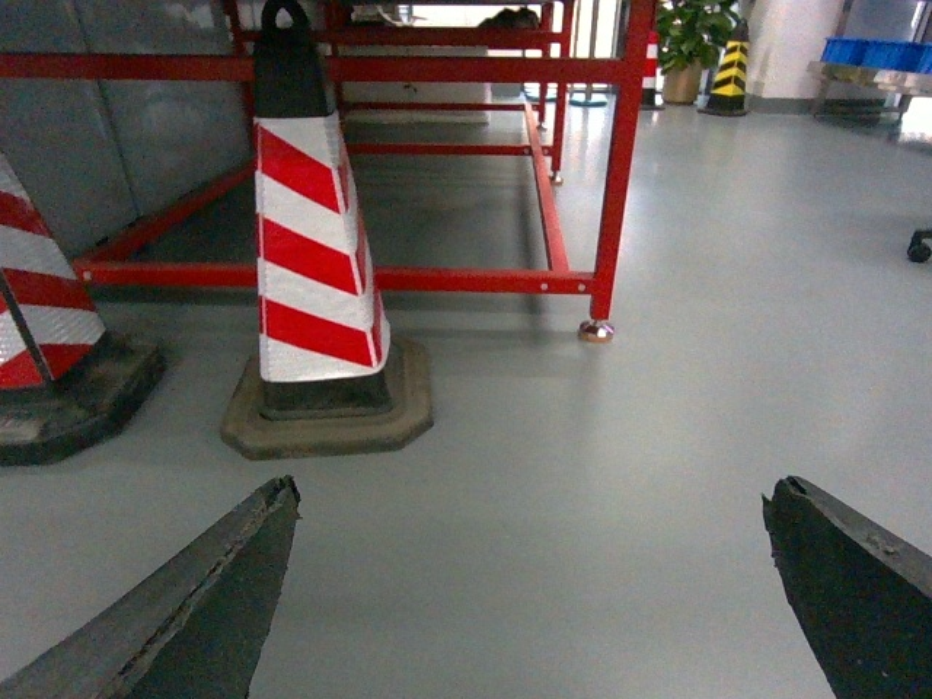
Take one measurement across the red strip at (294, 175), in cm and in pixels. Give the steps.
Real size ≈ 5.6 cm
Opposite edges: (287, 187), (307, 155)
Size in pixels = √((307 - 287)² + (187 - 155)²) = 38 px
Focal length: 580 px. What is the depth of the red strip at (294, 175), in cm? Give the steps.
Distance = focal length · real size / size in pixels = 580 · 5.6 / 38 = 85.5 cm
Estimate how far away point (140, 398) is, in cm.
110.6
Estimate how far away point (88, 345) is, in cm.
107.2
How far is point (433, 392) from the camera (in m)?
1.159
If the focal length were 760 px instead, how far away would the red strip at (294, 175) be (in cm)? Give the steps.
Distance = focal length · real size / size in pixels = 760 · 5.6 / 38 = 112.0 cm
